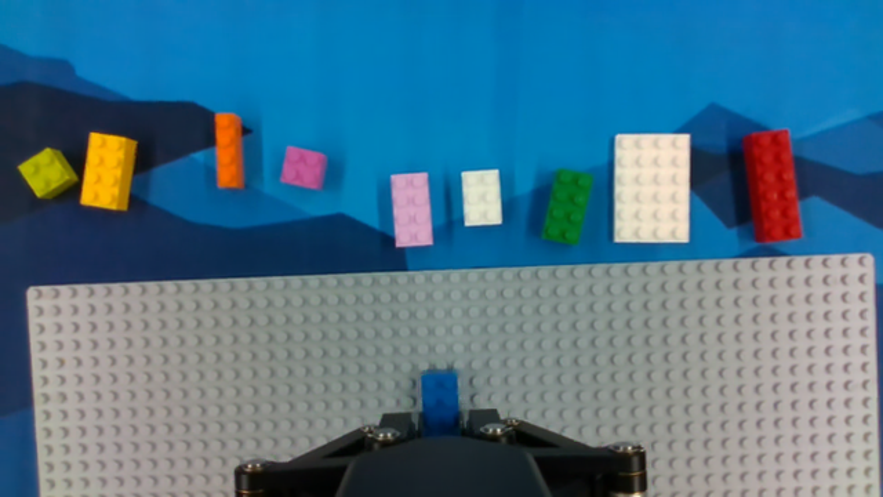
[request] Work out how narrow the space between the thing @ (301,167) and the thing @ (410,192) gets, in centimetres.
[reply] 3.0
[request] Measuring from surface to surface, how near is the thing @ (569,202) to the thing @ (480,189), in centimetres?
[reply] 1.9
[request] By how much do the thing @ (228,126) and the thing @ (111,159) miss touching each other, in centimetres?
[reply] 3.7
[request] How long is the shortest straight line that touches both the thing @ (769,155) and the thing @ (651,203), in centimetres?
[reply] 2.3
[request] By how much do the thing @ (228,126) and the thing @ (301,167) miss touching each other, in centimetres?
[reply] 1.8
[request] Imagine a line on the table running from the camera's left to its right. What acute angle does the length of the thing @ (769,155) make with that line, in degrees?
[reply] 81
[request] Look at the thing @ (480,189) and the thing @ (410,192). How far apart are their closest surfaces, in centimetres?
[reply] 1.4
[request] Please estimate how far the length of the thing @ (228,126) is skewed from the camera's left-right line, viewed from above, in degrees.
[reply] 90
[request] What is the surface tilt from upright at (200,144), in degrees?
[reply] 90
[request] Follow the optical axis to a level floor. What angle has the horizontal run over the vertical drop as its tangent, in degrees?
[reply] 1
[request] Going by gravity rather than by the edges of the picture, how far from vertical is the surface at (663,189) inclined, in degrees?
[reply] 90
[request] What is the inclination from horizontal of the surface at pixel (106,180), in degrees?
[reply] 3
